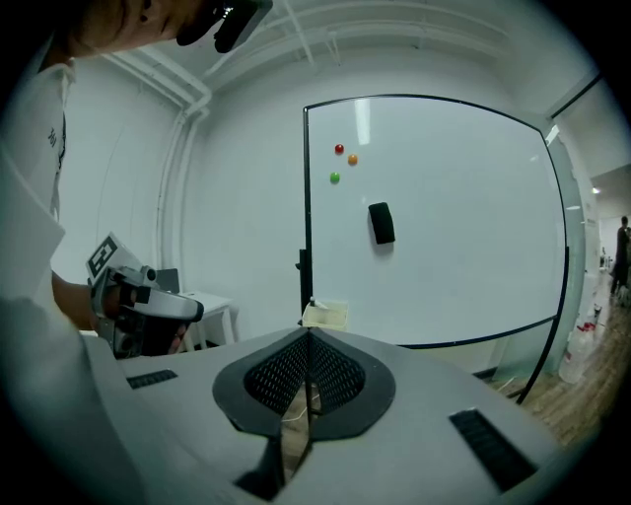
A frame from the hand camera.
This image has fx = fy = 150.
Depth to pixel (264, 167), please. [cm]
Looks like 107.4cm.
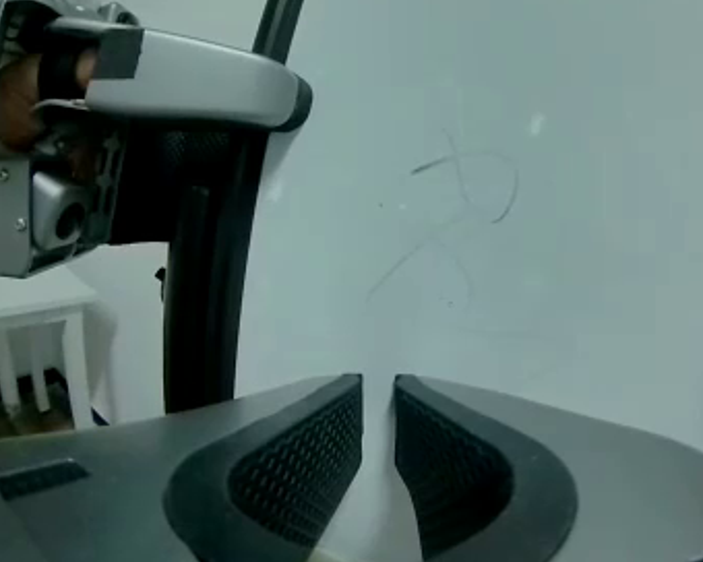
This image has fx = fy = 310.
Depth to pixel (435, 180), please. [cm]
Looks like 10.4cm.
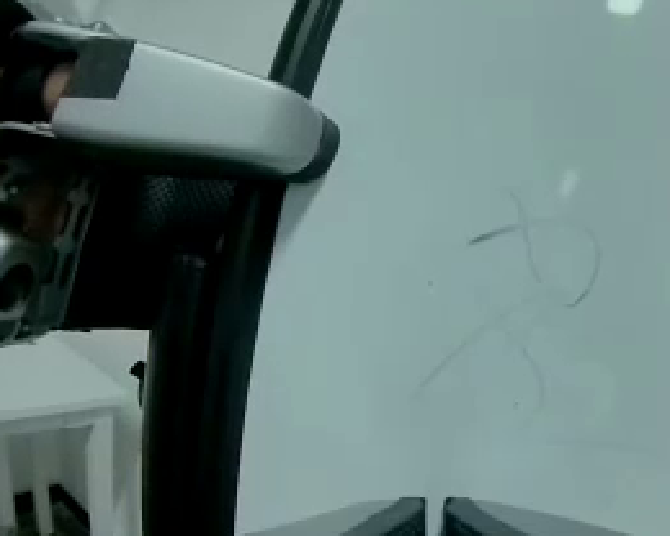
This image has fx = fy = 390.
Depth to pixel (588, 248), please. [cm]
Looks like 9.2cm.
